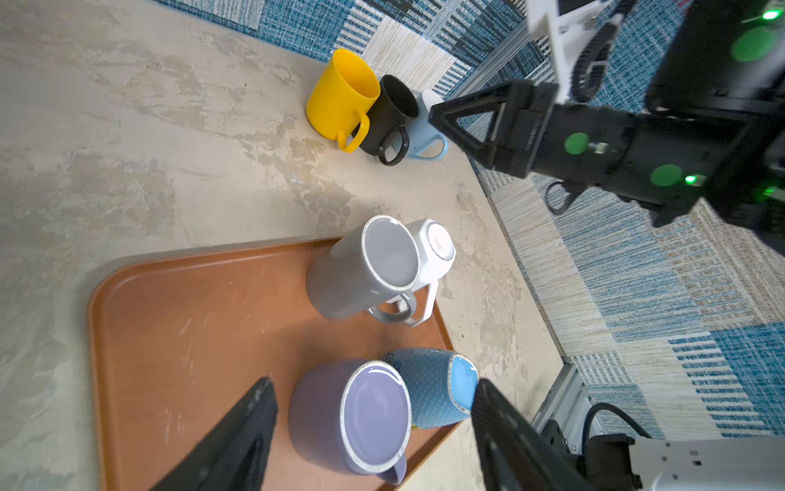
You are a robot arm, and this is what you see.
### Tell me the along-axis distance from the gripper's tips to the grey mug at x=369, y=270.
Close to 14.5 cm.

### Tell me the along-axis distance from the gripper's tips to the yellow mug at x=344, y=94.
Close to 35.6 cm.

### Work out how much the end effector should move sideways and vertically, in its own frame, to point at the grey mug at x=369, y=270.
It's 0.4 cm left and 4.6 cm down.

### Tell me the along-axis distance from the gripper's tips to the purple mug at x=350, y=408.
Close to 7.5 cm.

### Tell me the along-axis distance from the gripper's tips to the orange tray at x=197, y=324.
Close to 13.0 cm.

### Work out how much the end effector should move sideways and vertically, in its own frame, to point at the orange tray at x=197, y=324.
Go 15.9 cm left and 9.0 cm down.

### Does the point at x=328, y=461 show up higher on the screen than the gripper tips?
No.

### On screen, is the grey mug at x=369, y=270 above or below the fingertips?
The grey mug at x=369, y=270 appears above the fingertips in the 2D image.

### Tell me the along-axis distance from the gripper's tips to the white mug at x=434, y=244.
Close to 22.3 cm.

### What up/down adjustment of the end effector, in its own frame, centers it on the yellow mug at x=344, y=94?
Move the gripper 8.2 cm up.

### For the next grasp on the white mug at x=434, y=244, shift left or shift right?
My answer: right.

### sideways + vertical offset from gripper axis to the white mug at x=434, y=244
Shift 7.1 cm right and 6.4 cm down.

